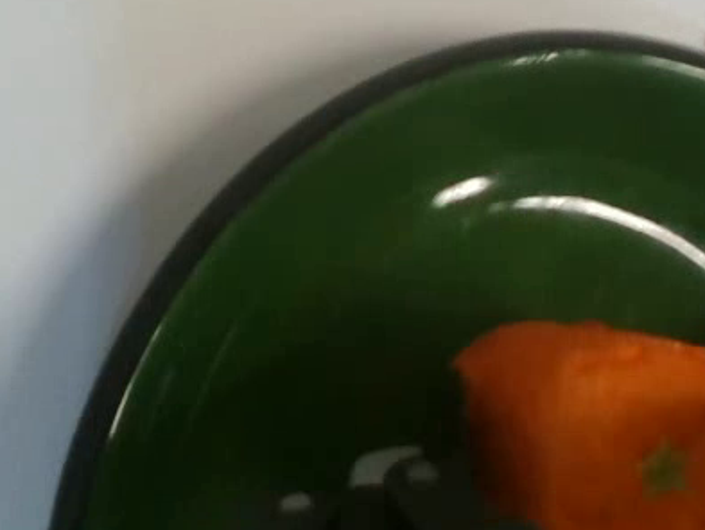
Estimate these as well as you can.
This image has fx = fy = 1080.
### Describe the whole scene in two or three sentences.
A round, glossy green dish with a dark rim sits on a pale surface, only partly in view. An orange fruit-like object with a small green spot rests in it at the lower right. Bright reflections show on the dish, and some dark shapes are visible at the bottom edge.

### How far away does the spot at [540, 142] sit from the point where this was shot? Report lengths in centimetres. Just the number.
23.9

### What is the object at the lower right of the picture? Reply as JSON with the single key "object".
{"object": "orange fruit"}

### The orange fruit at [625, 451] and the spot at [45, 115]: how much farther off is the second one? Report lengths in centimetres. Just the number.
6.5

### Check whether the distance from the camera to the spot at [390, 87] is below 10 centimeters.
No.

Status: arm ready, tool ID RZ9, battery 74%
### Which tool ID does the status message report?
Tool ID RZ9

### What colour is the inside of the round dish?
The inside of the dish is green.

### the depth at the spot at [192, 97]? Report lengths in centimetres. Just the number.
23.3

